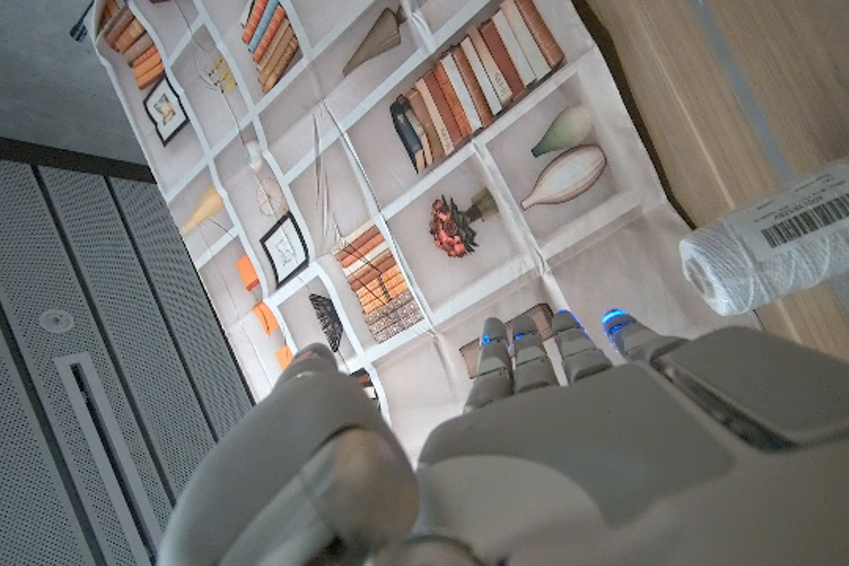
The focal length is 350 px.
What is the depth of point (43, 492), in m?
0.89
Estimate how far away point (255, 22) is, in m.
0.66
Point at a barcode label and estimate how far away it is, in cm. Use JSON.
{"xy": [834, 198], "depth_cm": 16.3}
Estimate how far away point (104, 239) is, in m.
1.26
